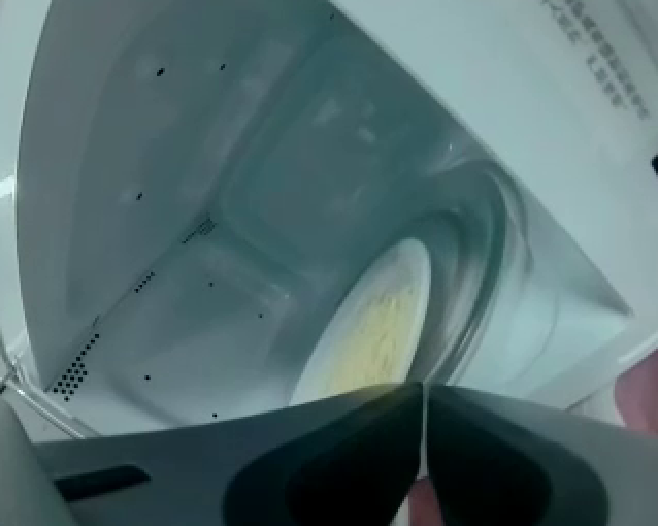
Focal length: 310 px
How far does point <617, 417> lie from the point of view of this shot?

approx. 3.2 in

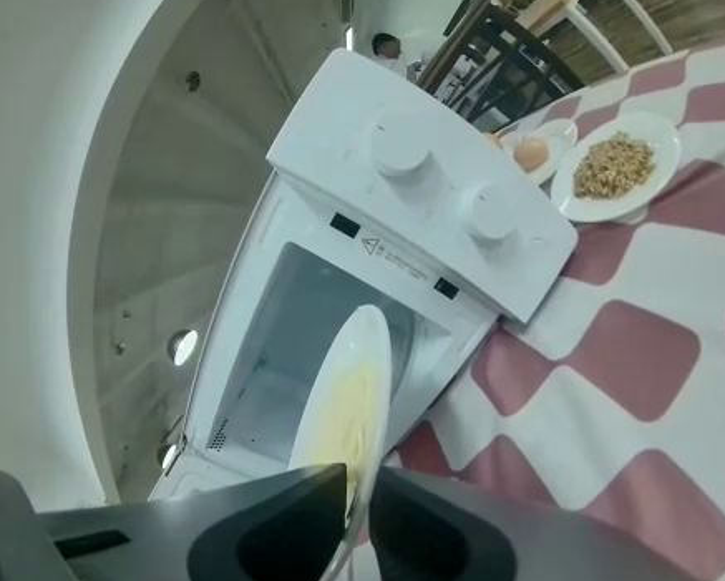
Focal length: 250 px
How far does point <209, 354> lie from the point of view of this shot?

approx. 8.3 in

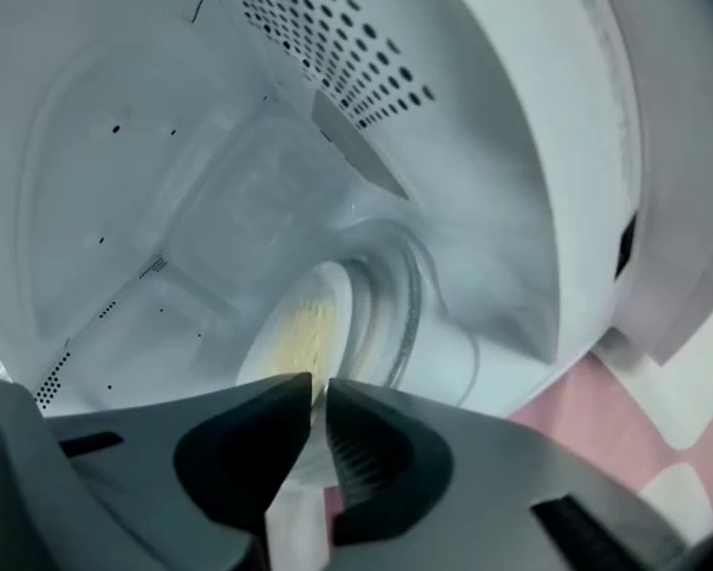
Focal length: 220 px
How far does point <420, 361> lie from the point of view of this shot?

approx. 4.1 in

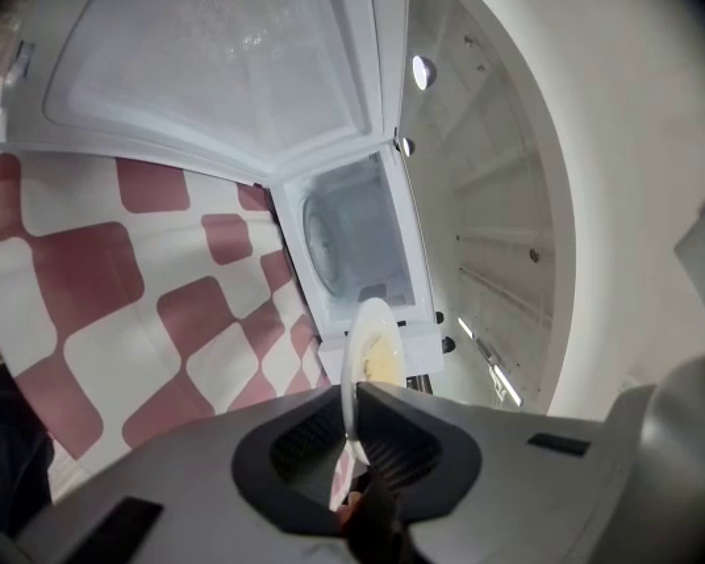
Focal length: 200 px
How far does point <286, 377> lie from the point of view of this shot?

approx. 11.4 in

